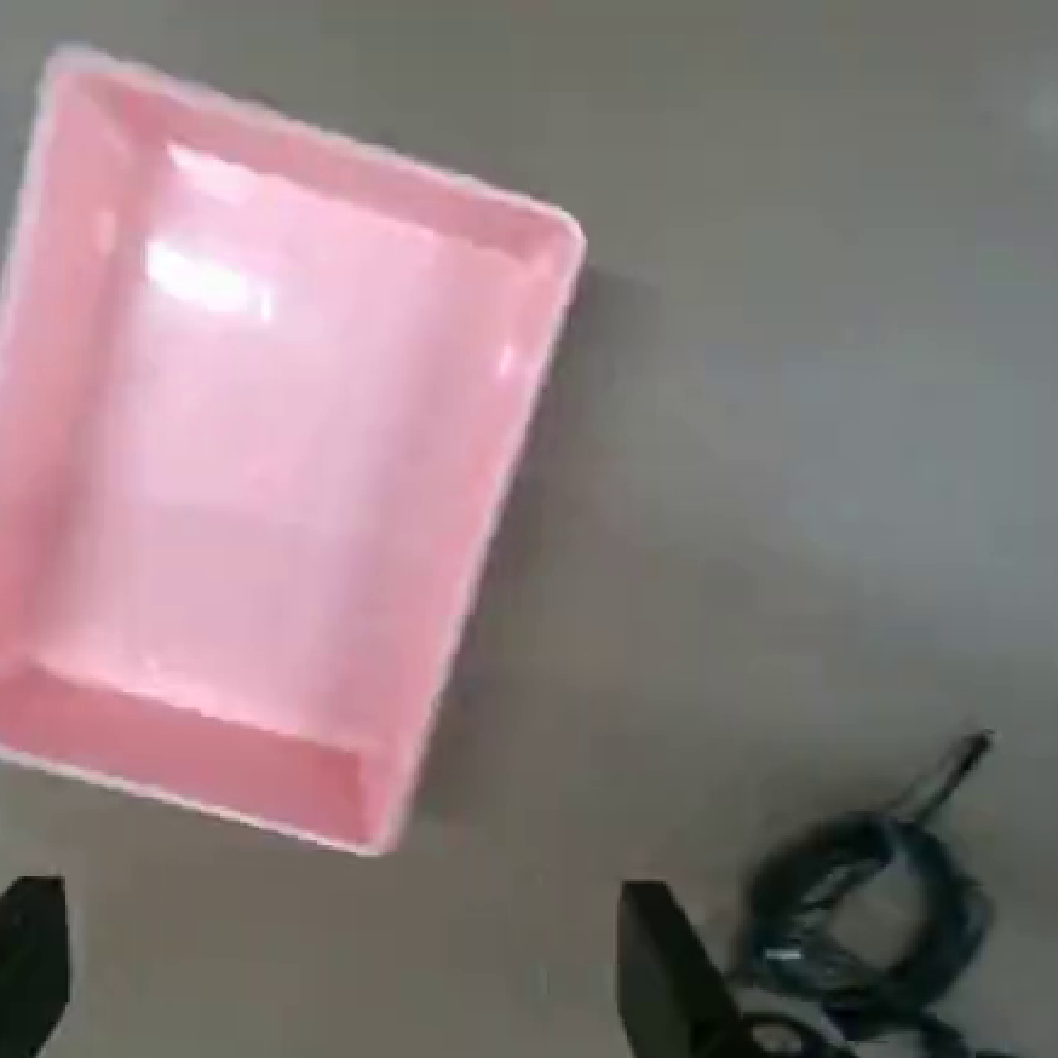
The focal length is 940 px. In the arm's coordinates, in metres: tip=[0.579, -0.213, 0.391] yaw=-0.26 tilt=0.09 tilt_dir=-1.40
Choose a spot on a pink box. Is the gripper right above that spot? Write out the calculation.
Pink box: pixel (177, 761)
Where the gripper would land: (369, 536)
Offset right in the picture ≈ -0.101 m
Offset up in the picture ≈ -0.109 m
Picture right, in the arm's axes = (cos(yaw), sin(yaw)) = (cos(-0.26), sin(-0.26)) = (0.966, -0.257)
Picture up, in the arm's axes = (-sin(yaw), cos(yaw)) = (0.257, 0.966)
Move = offset right · picture right + offset up · picture up = -0.101 · (0.966, -0.257) + (-0.109) · (0.257, 0.966) = (-0.126, -0.079) m
New position = tip + move = (0.579, -0.213) + (-0.126, -0.079) = (0.453, -0.292) m
Length of the move = √((-0.126)² + (-0.079)²) = 0.149 m
Lined up (within 0.02 m)? 0.149 ≥ 0.02, so no
